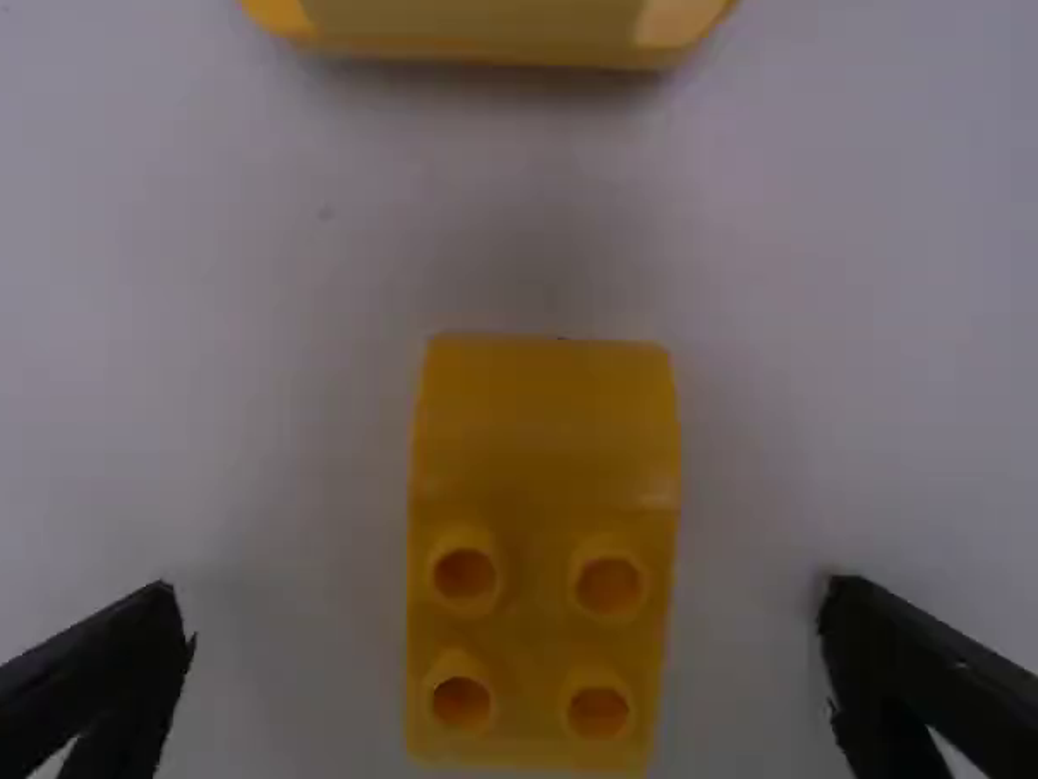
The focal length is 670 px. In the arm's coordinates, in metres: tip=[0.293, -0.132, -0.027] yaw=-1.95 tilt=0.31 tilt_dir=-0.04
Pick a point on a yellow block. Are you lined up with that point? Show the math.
Yellow block: at (544, 548)
Where the gripper would land: (507, 616)
Error right in the picture ≈ 0.006 m
Error up in the picture ≈ 0.017 m
Picture right, in the arm's axes = (cos(yaw), sin(yaw)) = (cos(-1.95), sin(-1.95)) = (-0.370, -0.929)
Picture up, in the arm's axes = (-sin(yaw), cos(yaw)) = (0.929, -0.370)
Move = error right * picture right + error up * picture up = 0.006 * (-0.370, -0.929) + 0.017 * (0.929, -0.370) = (0.014, -0.012) m
Goal = tip + move = (0.293, -0.132) + (0.014, -0.012) = (0.307, -0.144) m
Length of the move = sqrt(0.014^2 + (-0.012)^2) = 0.018 m
Lined up (within 0.02 m)? 0.018 < 0.02, so yes
